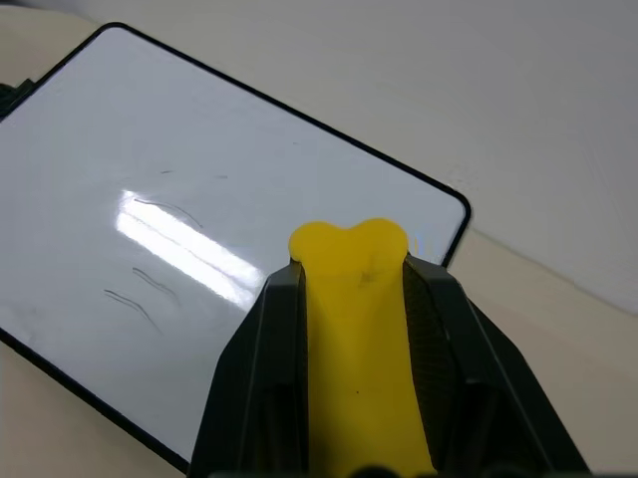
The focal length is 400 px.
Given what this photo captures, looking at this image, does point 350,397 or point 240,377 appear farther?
point 350,397

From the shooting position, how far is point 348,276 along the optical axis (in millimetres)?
100

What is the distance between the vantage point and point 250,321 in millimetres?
73

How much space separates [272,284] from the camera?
8.3 cm

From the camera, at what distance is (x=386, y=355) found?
0.300 ft

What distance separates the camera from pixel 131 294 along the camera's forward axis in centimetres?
11.9

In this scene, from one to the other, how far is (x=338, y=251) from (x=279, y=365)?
4.4 cm

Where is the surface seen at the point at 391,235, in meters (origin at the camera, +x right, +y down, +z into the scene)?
(0.020, -0.001, 0.104)

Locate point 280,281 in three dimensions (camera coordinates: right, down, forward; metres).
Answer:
(-0.007, 0.009, 0.085)

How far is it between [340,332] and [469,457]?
37 millimetres

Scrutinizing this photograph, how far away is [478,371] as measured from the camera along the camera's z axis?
6.2 centimetres

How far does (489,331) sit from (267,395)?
0.131 feet

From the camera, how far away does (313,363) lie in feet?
0.30

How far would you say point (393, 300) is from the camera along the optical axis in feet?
0.32

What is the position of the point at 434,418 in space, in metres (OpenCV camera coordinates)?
(0.022, 0.033, 0.072)

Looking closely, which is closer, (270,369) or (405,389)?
(270,369)

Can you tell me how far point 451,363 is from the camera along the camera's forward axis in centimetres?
6.5

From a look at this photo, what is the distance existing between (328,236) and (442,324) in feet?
0.14

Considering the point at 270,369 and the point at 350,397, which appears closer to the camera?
the point at 270,369
